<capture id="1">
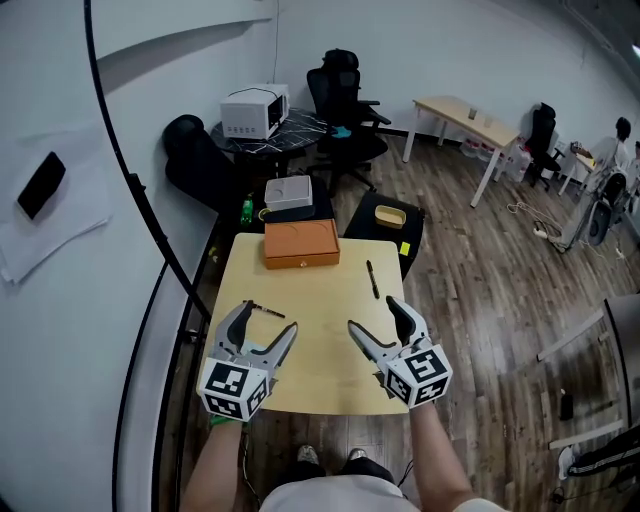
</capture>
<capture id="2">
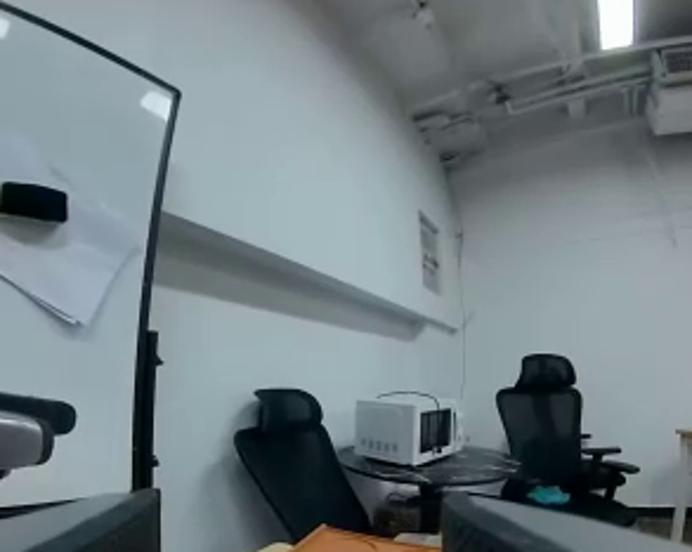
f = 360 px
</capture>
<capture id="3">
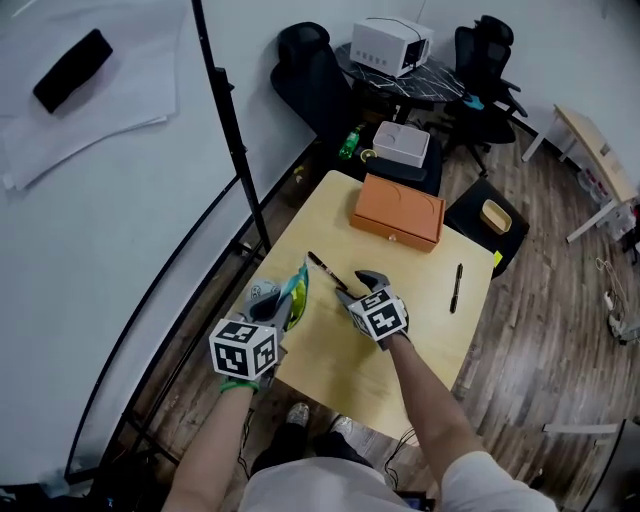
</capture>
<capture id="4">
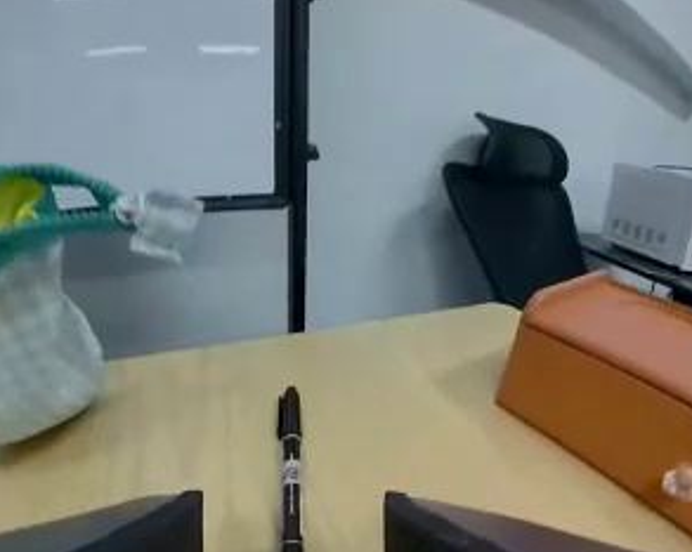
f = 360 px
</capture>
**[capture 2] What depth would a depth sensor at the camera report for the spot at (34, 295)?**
0.44 m

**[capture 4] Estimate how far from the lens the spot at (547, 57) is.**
0.93 m

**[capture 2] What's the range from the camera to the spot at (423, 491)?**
1.36 m

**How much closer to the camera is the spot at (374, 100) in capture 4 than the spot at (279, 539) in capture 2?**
0.39 m

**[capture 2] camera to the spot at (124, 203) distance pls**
0.60 m

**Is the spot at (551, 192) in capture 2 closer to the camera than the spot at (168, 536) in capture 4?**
no

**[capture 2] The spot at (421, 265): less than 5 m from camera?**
yes

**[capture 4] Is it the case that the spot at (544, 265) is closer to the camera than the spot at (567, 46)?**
yes

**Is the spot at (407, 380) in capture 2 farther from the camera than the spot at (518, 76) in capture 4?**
yes

